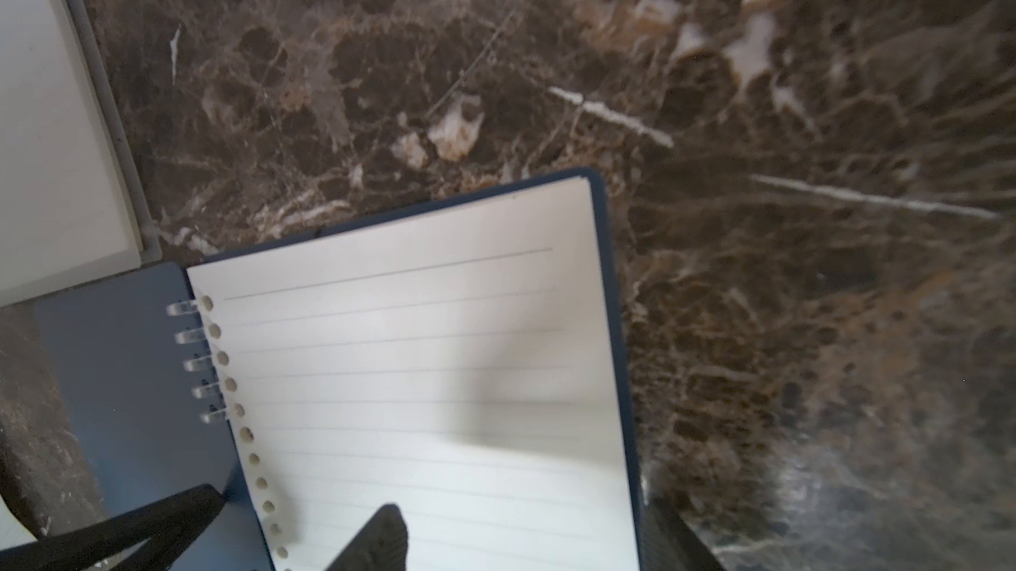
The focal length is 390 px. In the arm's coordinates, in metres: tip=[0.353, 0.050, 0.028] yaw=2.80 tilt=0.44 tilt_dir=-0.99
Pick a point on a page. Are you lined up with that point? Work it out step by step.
Page: at (410, 341)
Going straight down, the gripper lands at: (543, 485)
Gap right in the image ≈ -0.041 m
Gap up in the image ≈ 0.035 m
Image right, in the arm's axes = (cos(yaw), sin(yaw)) = (cos(2.80), sin(2.80)) = (-0.942, 0.335)
Image up, in the arm's axes = (-sin(yaw), cos(yaw)) = (-0.335, -0.942)
Move = gap right × image right + gap up × image up = -0.041 × (-0.942, 0.335) + 0.035 × (-0.335, -0.942) = (0.027, -0.047) m
Target = tip + move = (0.353, 0.050) + (0.027, -0.047) = (0.380, 0.003) m
Distance to move = √(0.027² + (-0.047)²) = 0.054 m
Lined up (within 0.02 m)? 0.054 ≥ 0.02, so no
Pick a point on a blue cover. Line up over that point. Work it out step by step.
Blue cover: at (155, 452)
Going straight down, the gripper lands at: (543, 485)
Gap right in the image ≈ -0.188 m
Gap up in the image ≈ -0.032 m, after correcting for the viewing angle (in raw pixels, the point is above the landing spot)
Image right, in the arm's axes = (cos(yaw), sin(yaw)) = (cos(2.80), sin(2.80)) = (-0.942, 0.335)
Image up, in the arm's axes = (-sin(yaw), cos(yaw)) = (-0.335, -0.942)
Move = gap right × image right + gap up × image up = -0.188 × (-0.942, 0.335) + (-0.032) × (-0.335, -0.942) = (0.188, -0.033) m
Target = tip + move = (0.353, 0.050) + (0.188, -0.033) = (0.541, 0.017) m
Distance to move = √(0.188² + (-0.033)²) = 0.191 m
Lined up already (within 0.02 m)? 0.191 ≥ 0.02, so no
